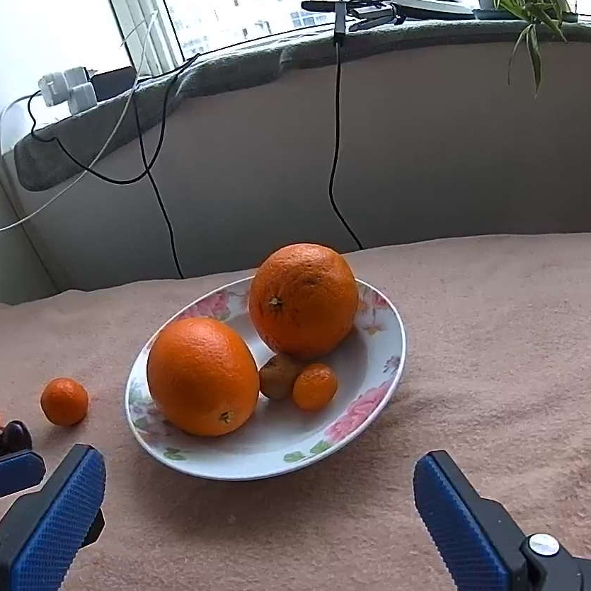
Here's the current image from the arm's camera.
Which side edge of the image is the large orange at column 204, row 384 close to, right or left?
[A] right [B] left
B
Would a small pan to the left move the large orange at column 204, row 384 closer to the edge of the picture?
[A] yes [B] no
B
